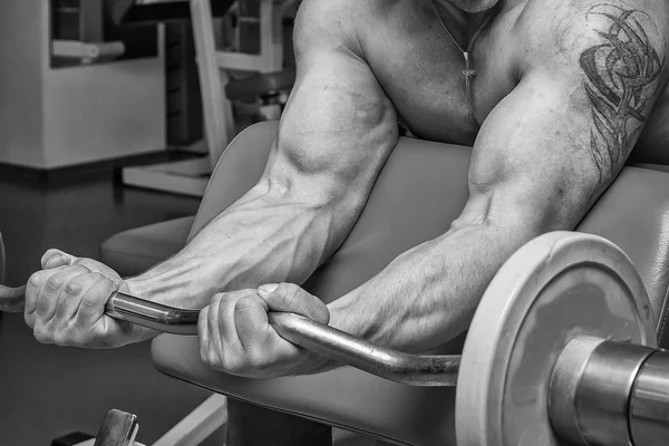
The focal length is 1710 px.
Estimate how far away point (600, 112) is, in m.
2.23
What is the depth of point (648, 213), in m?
2.20
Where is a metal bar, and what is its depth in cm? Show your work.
Pixel: (303, 337)
Edges: (109, 303), (457, 370)
Span in pixels = sqrt((457 - 109)**2 + (370 - 303)**2) = 354 px
Real span ~ 38.0 cm
Distance from the camera = focal length * real span / span in pixels = 1710 * 38.0 / 354 = 183.6 cm
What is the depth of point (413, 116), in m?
2.53
